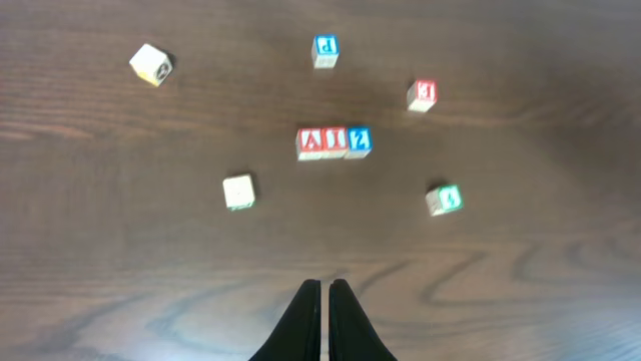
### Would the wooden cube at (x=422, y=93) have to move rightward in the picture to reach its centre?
No.

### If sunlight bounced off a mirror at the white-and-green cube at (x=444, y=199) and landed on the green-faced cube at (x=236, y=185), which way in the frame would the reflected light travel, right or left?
Left.

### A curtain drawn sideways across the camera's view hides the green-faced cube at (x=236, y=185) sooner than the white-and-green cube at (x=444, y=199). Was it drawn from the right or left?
Left.

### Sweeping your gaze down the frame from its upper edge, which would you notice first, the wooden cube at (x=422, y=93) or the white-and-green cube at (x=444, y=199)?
The wooden cube.

